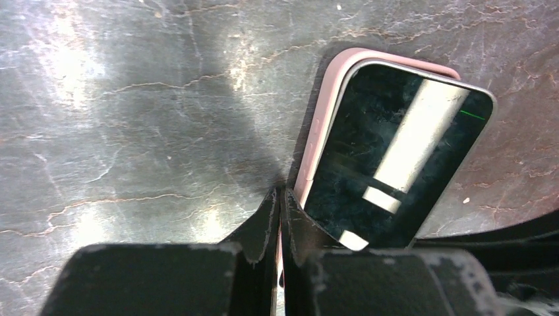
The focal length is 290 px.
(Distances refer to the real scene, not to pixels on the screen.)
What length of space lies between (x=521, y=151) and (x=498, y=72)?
96 millimetres

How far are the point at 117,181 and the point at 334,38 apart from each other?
108 millimetres

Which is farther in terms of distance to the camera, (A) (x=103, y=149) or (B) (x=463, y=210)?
(B) (x=463, y=210)

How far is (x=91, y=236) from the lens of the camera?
12.6 cm

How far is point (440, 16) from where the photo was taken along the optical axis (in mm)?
132

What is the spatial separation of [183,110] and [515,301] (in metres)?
0.160

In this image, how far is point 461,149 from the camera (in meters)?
0.154

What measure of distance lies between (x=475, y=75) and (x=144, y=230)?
19.5 centimetres

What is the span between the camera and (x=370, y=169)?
0.149 meters

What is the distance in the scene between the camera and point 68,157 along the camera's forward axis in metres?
0.105

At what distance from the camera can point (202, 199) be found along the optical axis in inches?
5.40

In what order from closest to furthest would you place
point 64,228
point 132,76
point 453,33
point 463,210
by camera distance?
point 132,76 < point 64,228 < point 453,33 < point 463,210

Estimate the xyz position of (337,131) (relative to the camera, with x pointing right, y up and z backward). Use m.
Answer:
(0.025, 0.012, -0.134)

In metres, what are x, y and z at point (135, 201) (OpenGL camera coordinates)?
(-0.065, -0.019, -0.125)

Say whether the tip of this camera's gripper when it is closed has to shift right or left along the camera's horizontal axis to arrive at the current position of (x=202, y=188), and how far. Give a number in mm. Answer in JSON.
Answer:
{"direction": "left", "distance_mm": 37}

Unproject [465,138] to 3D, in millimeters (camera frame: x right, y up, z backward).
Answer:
(97, 11, -151)

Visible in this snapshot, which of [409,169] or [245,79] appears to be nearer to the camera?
[245,79]

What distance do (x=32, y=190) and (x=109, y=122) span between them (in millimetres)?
40

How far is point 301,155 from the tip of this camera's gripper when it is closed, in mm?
23

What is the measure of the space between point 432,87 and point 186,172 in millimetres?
120

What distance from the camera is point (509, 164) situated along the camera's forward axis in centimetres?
22.8

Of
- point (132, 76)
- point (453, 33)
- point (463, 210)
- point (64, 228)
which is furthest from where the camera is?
point (463, 210)

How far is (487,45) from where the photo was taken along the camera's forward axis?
152mm

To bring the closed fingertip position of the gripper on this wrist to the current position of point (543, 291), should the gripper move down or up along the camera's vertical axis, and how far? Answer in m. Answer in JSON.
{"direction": "down", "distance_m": 0.036}

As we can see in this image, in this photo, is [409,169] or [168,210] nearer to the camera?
[168,210]

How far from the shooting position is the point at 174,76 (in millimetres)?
104

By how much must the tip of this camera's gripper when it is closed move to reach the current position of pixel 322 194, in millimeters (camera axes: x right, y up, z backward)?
(22, -1, -3)
